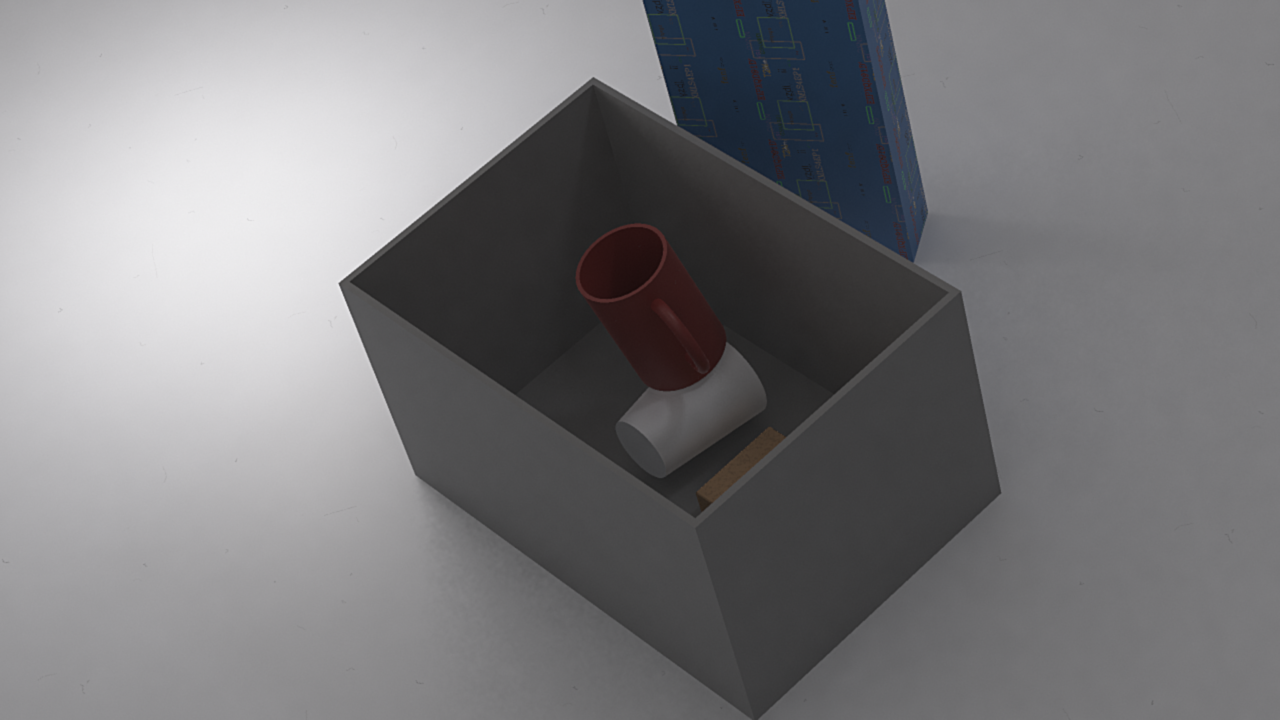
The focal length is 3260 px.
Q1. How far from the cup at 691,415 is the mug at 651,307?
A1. about 0.11 m

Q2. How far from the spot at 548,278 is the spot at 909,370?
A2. about 0.39 m

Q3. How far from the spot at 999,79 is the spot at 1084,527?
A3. about 0.48 m

